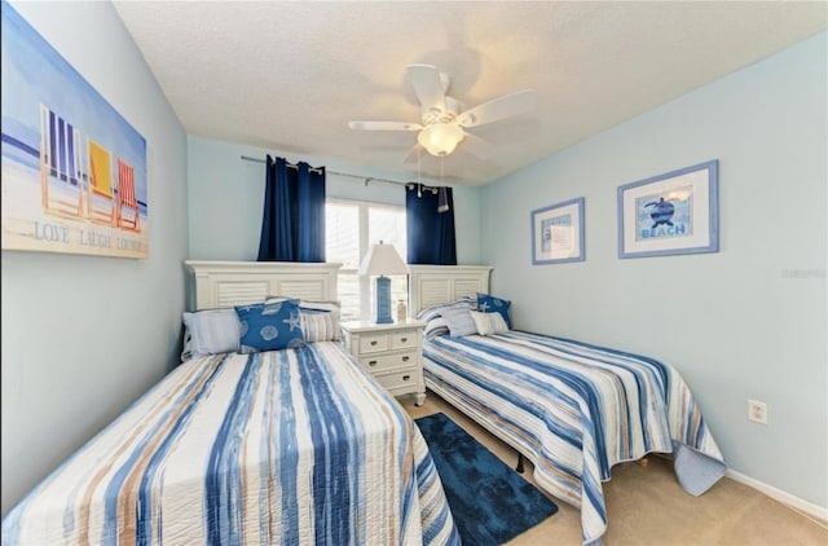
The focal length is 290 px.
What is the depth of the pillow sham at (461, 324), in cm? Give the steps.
Endpoints: (441, 318), (473, 318)
Physical span: about 30.7 cm
Span in the image = 473 - 441 = 32 px
Depth = focal length * physical span / span in the image = 290 * 30.7 / 32 = 278.2 cm
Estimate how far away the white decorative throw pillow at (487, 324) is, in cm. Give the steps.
Endpoints: (470, 311), (508, 331)
Physical span: about 41.8 cm
Span in the image = sqrt((508 - 470)^2 + (331 - 311)^2) = 43 px
Depth = focal length * physical span / span in the image = 290 * 41.8 / 43 = 281.9 cm
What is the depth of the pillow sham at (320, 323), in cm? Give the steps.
Endpoints: (301, 325), (339, 325)
Physical span: about 29.7 cm
Span in the image = 339 - 301 = 38 px
Depth = focal length * physical span / span in the image = 290 * 29.7 / 38 = 226.7 cm
